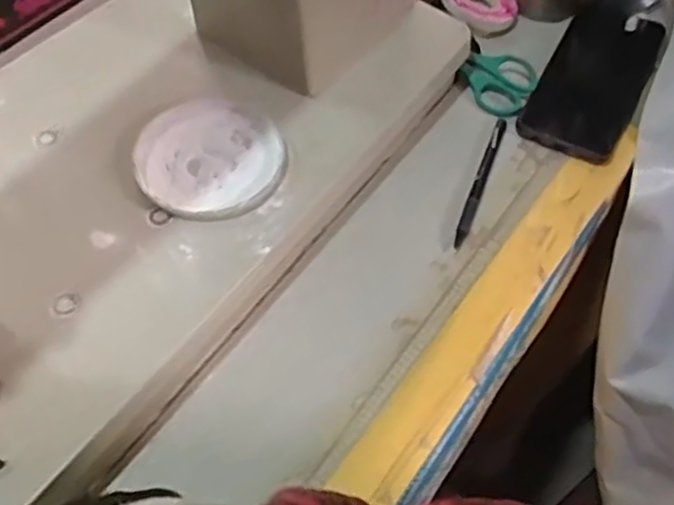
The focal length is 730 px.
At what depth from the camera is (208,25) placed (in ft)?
1.730

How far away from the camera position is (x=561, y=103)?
78.5 centimetres

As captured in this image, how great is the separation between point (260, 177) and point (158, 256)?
0.259ft

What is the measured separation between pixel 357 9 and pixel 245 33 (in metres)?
0.077

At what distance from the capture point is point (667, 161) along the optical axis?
0.537 metres

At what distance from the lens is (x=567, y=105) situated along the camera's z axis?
2.574 ft

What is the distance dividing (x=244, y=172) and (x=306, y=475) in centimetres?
19.1

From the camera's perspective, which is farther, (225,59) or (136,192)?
(225,59)

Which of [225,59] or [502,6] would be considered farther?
[502,6]

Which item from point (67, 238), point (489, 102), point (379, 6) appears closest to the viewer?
point (67, 238)

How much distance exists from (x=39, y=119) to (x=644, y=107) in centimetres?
43.8

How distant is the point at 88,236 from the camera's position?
45.9cm

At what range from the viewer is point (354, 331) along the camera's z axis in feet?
1.562

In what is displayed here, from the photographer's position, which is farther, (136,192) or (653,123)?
(653,123)

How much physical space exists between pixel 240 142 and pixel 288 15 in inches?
3.47

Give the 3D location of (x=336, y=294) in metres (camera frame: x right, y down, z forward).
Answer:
(0.000, 0.028, 0.493)

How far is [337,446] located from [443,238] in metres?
0.164

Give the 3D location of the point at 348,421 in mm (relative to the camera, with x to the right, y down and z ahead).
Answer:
(8, 103, 449)

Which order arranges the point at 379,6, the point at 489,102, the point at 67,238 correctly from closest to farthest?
the point at 67,238 → the point at 379,6 → the point at 489,102

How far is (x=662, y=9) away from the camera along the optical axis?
63.2cm

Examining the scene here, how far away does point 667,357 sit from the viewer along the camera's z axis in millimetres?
596

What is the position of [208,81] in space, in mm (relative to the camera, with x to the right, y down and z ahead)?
(-87, -118, 516)

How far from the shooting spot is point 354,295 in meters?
0.492
